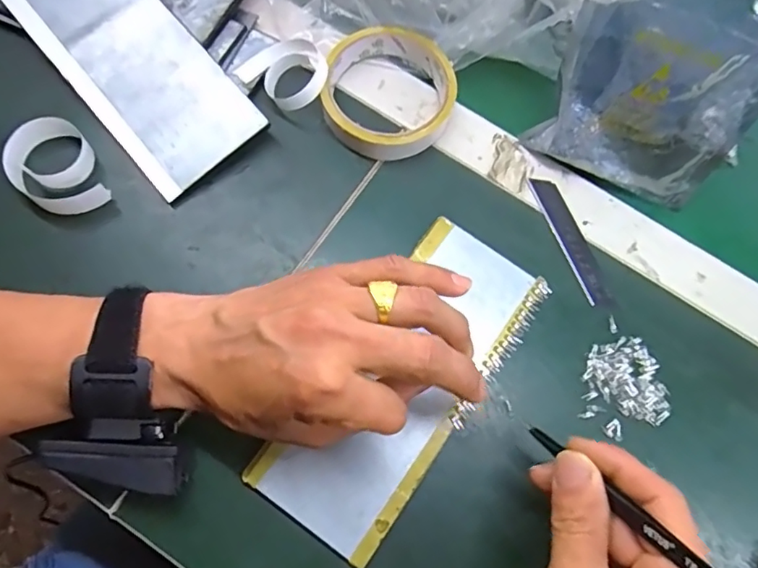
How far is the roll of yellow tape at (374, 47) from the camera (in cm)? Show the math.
Opposite edges: (320, 93), (457, 93)
Physical size: about 9.4 cm
Size in pixels = 457 - 320 = 137 px
Focal length: about 540 px
Distance = focal length * physical size / size in pixels = 540 * 9.4 / 137 = 37.1 cm
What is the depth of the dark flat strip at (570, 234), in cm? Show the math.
Opposite edges: (539, 179), (606, 306)
Physical size: about 9.6 cm
Size in pixels = sqrt((606 - 539)^2 + (306 - 179)^2) = 144 px
Distance = focal length * physical size / size in pixels = 540 * 9.6 / 144 = 36.0 cm
